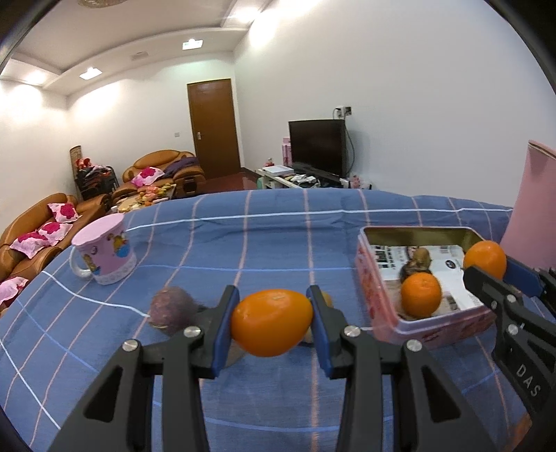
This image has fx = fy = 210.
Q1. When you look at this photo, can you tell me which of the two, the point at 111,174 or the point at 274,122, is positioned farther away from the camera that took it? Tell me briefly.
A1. My answer is the point at 111,174.

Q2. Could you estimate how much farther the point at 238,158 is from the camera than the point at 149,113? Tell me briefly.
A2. My estimate is 1.16m.

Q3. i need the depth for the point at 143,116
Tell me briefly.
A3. Looks like 3.00m.

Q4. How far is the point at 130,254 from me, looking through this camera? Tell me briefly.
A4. Its depth is about 0.28m.

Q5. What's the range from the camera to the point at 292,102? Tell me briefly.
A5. 1.98m.

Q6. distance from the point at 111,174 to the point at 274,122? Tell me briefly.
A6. Looks like 3.02m.

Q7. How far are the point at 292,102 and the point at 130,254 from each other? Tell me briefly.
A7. My estimate is 2.31m.

